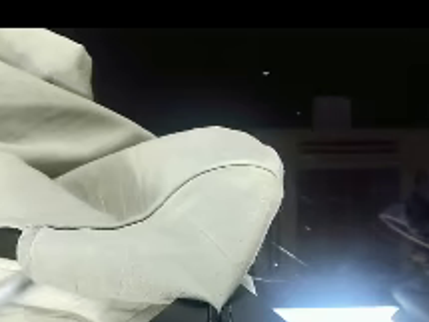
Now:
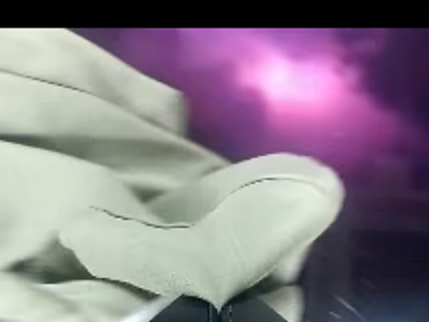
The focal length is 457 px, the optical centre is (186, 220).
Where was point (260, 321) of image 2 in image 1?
on the gripper
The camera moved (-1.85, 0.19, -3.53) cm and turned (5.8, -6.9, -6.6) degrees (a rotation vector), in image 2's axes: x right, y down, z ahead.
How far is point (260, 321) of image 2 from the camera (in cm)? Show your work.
Match in image 1: it moves with the camera, so can't triangulate
Depth by eye ≈ 12.9 cm
